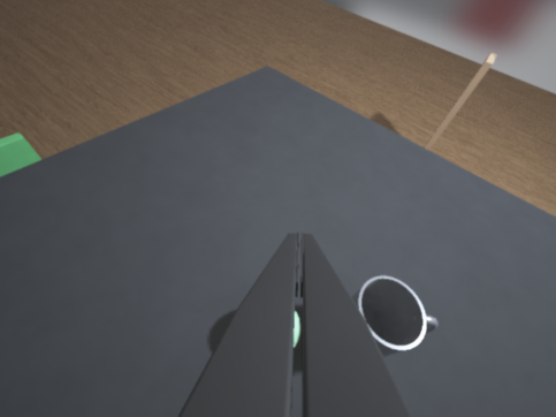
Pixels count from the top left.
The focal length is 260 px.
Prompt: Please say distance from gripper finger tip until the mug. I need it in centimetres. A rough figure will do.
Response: 28 cm

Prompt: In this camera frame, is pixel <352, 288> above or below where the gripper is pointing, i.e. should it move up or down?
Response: Down

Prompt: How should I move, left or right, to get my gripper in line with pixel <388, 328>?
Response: Right

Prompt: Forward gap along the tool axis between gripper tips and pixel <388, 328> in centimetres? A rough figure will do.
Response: 15 cm

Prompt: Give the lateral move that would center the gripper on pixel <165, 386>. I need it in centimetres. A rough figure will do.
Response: Left by 15 cm

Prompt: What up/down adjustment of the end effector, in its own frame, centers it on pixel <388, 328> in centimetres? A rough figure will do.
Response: Down by 24 cm

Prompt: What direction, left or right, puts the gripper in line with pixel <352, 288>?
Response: Right

